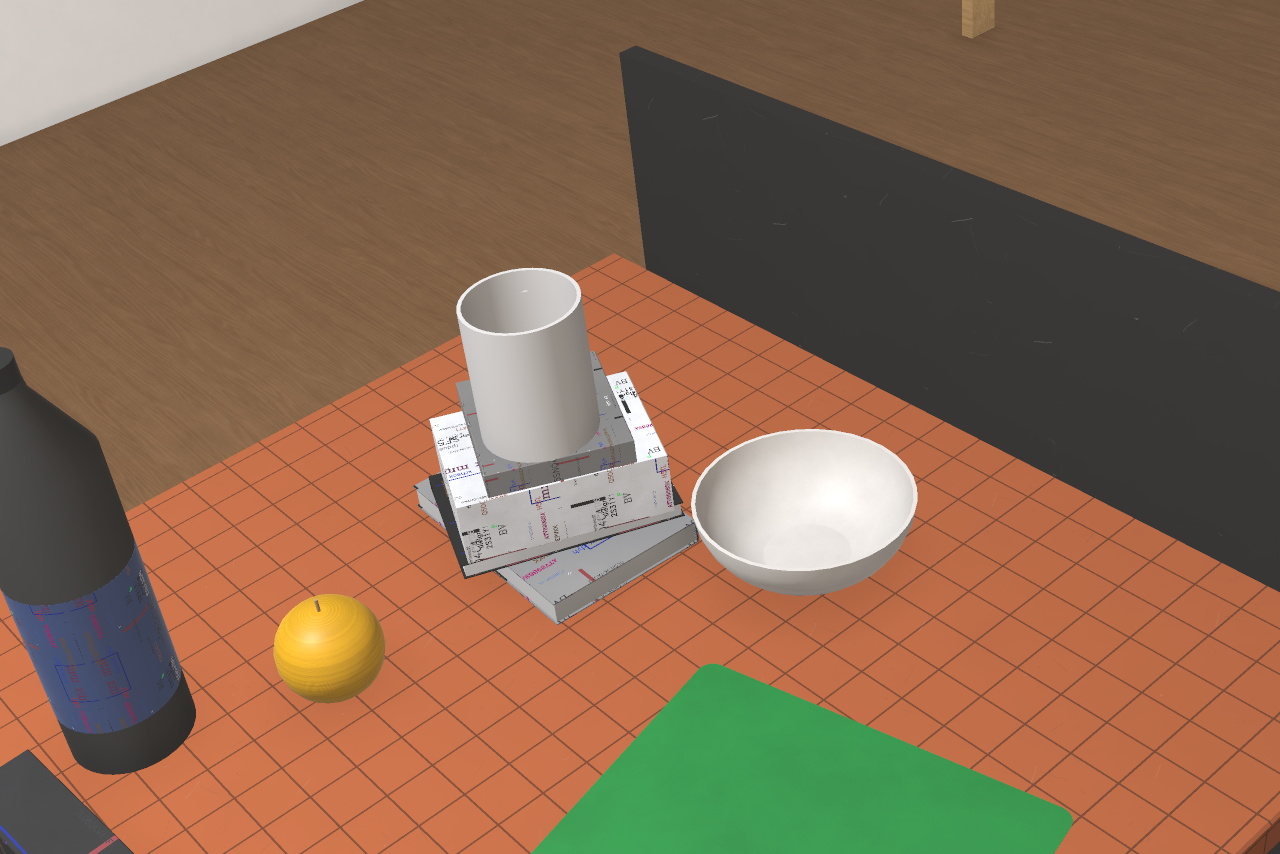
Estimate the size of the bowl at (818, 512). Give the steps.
Actual size ≈ 16.1 cm
Endpoints: (692, 512), (914, 512)
Apparent size = 914 - 692 = 222 px
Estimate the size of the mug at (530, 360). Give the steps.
Actual size ≈ 13.8 cm
Endpoints: (512, 270), (550, 459)
Apparent size = sqrt((550 - 512)^2 + (459 - 270)^2) = 193 px
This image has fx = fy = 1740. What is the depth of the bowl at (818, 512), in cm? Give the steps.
Depth = focal length * actual size / apparent size = 1740 * 16.1 / 222 = 126.2 cm
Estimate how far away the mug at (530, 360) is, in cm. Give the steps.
Depth = focal length * actual size / apparent size = 1740 * 13.8 / 193 = 124.4 cm
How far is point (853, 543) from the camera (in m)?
1.286
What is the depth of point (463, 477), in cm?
126.5
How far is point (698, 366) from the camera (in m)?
1.502
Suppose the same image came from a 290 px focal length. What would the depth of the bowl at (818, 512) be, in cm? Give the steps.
Depth = focal length * actual size / apparent size = 290 * 16.1 / 222 = 21.0 cm
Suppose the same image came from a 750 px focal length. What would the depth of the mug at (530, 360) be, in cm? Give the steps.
Depth = focal length * actual size / apparent size = 750 * 13.8 / 193 = 53.6 cm
